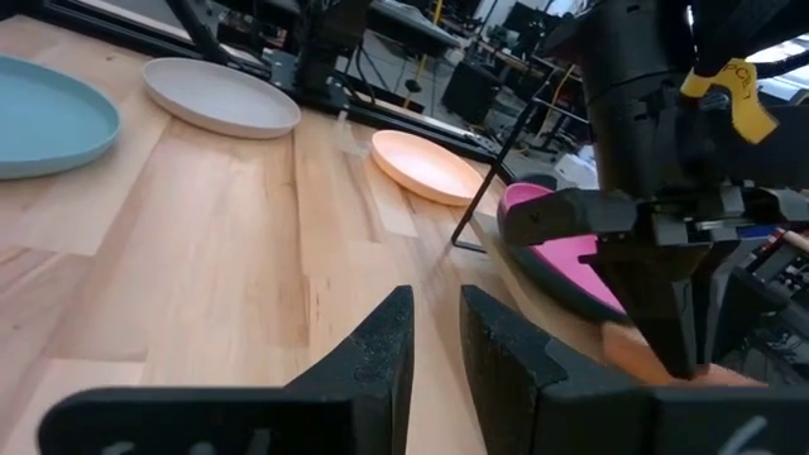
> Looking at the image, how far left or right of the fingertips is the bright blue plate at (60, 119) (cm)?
Left by 31 cm.
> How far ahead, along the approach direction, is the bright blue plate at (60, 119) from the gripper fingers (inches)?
11 in.
